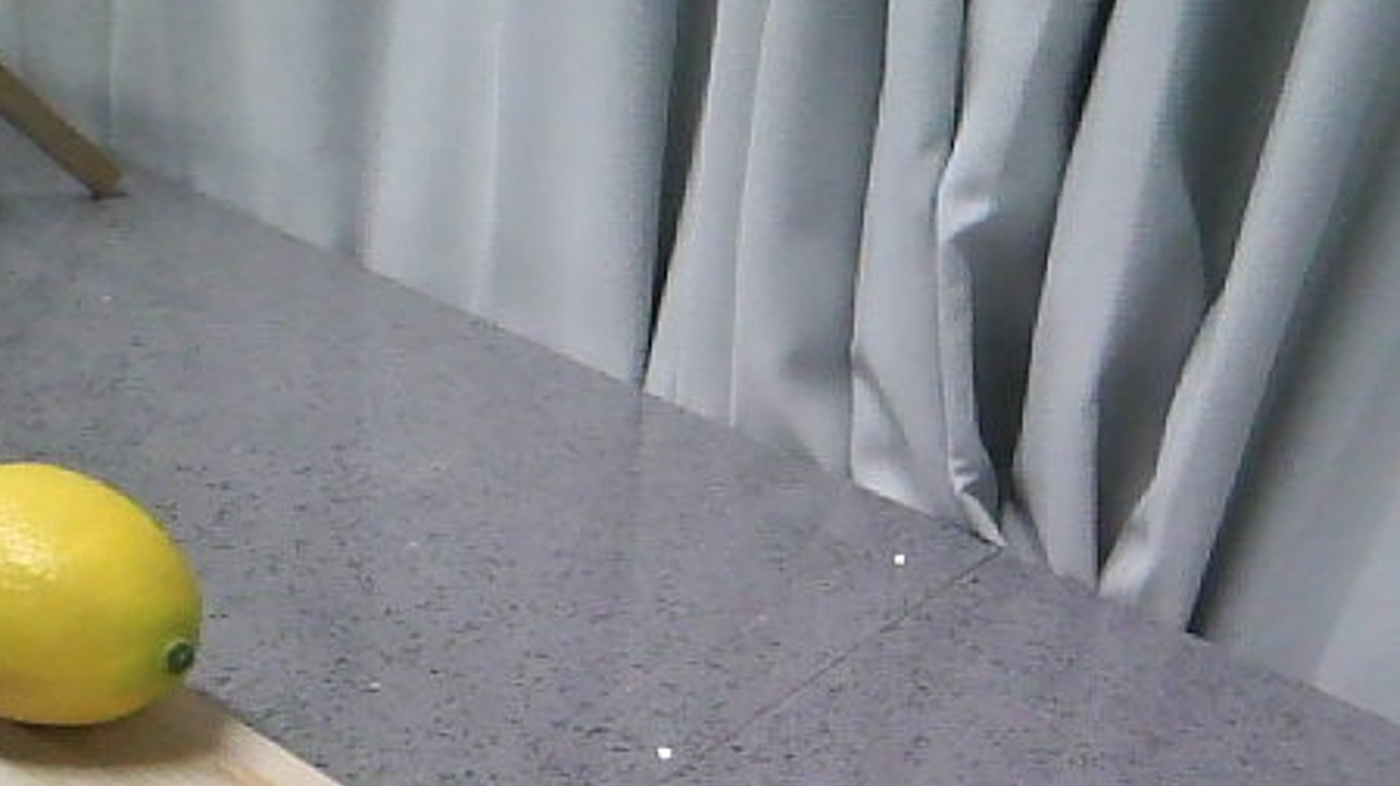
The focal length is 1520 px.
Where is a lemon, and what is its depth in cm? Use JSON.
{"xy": [76, 606], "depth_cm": 37.5}
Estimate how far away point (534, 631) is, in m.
0.529
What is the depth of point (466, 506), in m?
0.598
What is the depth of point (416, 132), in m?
0.770
